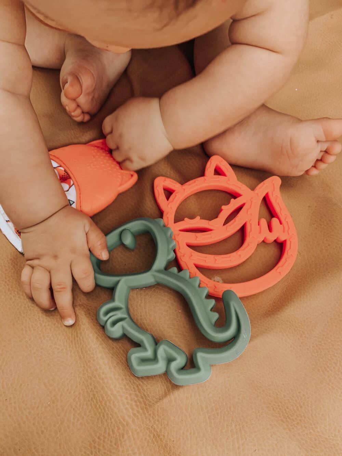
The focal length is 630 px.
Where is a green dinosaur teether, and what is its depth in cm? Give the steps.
Position in the image: (193, 297)
Edges: (107, 235), (212, 363)
Span in the image = √((212 - 107)² + (363 - 235)²) = 166 px
True span ≈ 10.3 cm
Depth = focal length · true span / span in the image = 630 · 10.3 / 166 = 39.1 cm
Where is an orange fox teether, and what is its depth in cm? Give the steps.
Position in the image: (224, 231)
Edges: (154, 183), (293, 262)
Span in the image = √((293 - 154)² + (262 - 183)²) = 160 px
True span ≈ 11.3 cm
Depth = focal length · true span / span in the image = 630 · 11.3 / 160 = 44.5 cm
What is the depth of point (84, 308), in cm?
40.5
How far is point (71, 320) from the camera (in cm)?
39.6
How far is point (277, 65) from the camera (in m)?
0.449
